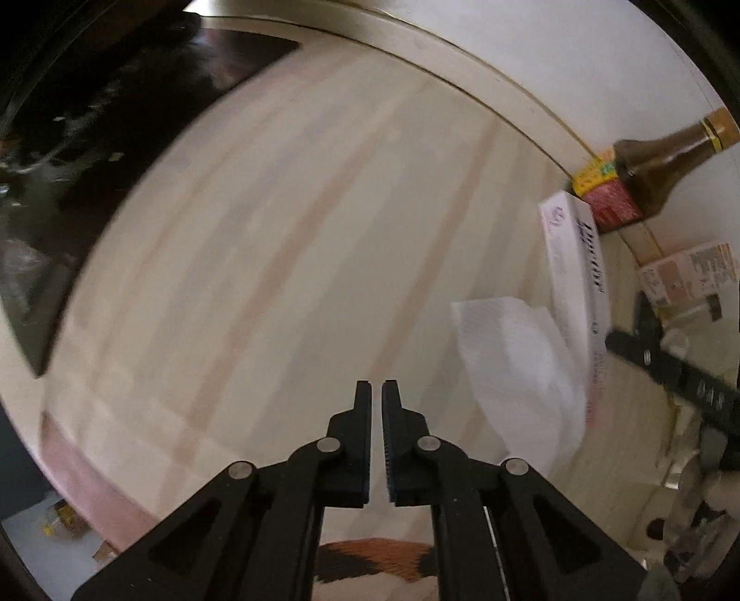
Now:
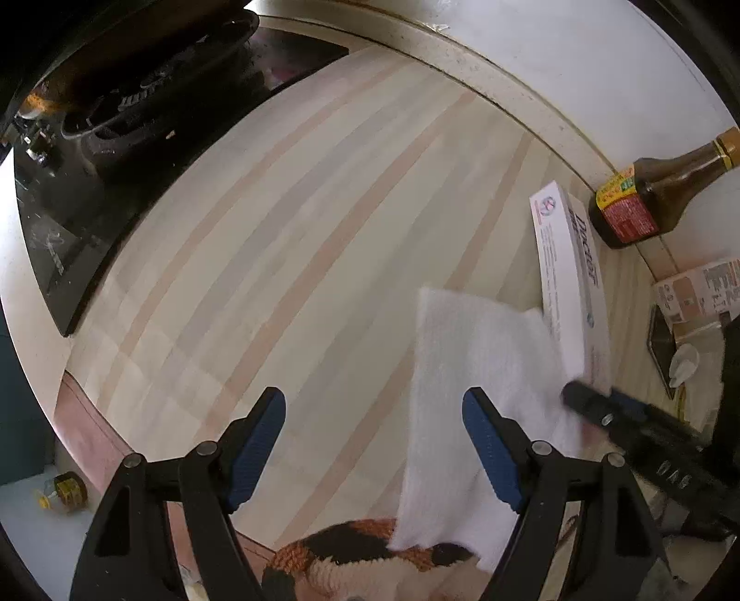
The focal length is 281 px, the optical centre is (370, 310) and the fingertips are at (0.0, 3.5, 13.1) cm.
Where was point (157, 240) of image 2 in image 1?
[109, 271]
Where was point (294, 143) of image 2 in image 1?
[239, 152]
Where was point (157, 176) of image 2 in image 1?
[104, 202]
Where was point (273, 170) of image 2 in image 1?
[217, 186]
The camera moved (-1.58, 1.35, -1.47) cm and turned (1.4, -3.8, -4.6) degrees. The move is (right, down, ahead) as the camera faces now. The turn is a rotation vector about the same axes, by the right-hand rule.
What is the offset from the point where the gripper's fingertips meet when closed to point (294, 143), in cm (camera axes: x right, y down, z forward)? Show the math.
Same point in image 1: (239, 152)
Lens distortion: too large to triangulate
Estimated depth ≈ 19.7 cm
Right of the camera ≈ -6.3 cm
Down from the camera ≈ -13.9 cm
Offset = (right, down, depth) - fingertips = (-6.3, -13.9, 19.7) - (0.0, 3.5, 13.1) = (-6.3, -17.4, 6.6) cm
Between the fingers? no
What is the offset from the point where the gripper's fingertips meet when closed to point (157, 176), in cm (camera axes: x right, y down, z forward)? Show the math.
Same point in image 1: (104, 202)
Lens distortion: too large to triangulate
Estimated depth ≈ 16.9 cm
Right of the camera ≈ -18.4 cm
Down from the camera ≈ -11.6 cm
Offset = (right, down, depth) - fingertips = (-18.4, -11.6, 16.9) - (0.0, 3.5, 13.1) = (-18.4, -15.1, 3.8) cm
Between the fingers? no
